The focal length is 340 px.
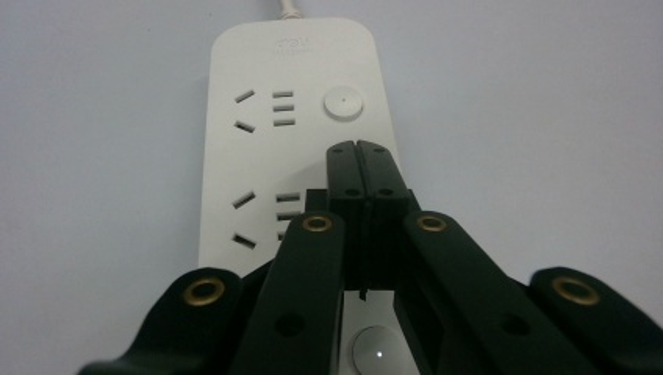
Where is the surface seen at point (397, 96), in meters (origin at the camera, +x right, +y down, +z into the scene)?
(0.033, -0.046, 0.169)

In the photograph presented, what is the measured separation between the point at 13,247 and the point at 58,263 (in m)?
0.022

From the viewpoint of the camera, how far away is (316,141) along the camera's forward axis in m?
0.124

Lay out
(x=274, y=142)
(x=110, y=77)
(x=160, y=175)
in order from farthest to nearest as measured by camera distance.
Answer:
(x=110, y=77) > (x=160, y=175) > (x=274, y=142)

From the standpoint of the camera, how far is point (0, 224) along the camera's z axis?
14.1 centimetres

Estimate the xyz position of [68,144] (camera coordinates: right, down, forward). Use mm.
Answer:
(-123, -20, 157)

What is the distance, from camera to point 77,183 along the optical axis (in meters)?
0.148

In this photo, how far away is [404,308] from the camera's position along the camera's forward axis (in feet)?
0.252

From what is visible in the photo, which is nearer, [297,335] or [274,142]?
[297,335]

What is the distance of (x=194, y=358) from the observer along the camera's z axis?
0.047 meters

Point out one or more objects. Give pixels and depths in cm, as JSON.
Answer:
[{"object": "white power strip", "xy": [293, 117], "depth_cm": 12.9}]

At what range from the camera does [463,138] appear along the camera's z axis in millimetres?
159

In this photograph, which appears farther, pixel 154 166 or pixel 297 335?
pixel 154 166

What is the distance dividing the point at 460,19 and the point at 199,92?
0.487 ft

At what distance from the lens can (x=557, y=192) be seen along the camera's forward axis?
0.147 metres

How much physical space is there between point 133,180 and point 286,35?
0.092 m

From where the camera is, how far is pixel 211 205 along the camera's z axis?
0.115m

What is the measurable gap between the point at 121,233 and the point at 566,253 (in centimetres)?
18.2
